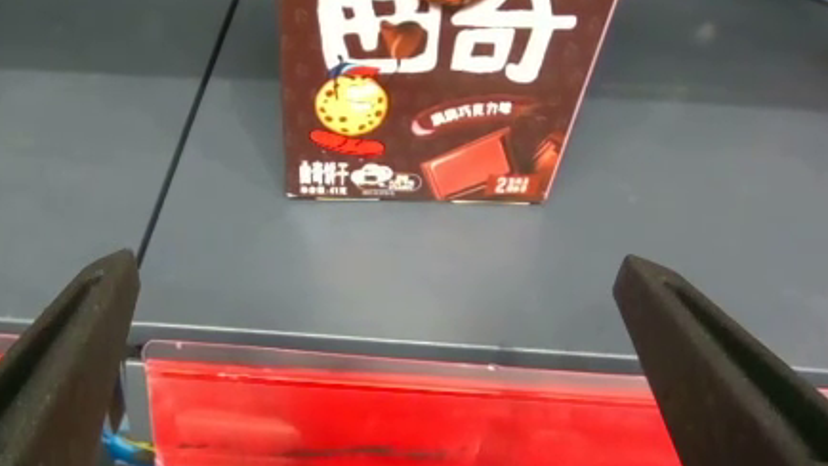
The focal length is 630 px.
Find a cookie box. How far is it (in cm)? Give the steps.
Pixel: (445, 73)
Endpoints: (281, 76), (590, 76)
Span in pixels = 590 - 281 = 309 px
Physical span ≈ 8.8 cm
Distance = focal length × physical span / span in pixels = 630 × 8.8 / 309 = 17.9 cm
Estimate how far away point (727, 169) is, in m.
0.230
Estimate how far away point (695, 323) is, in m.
0.100
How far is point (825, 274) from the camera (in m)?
0.200
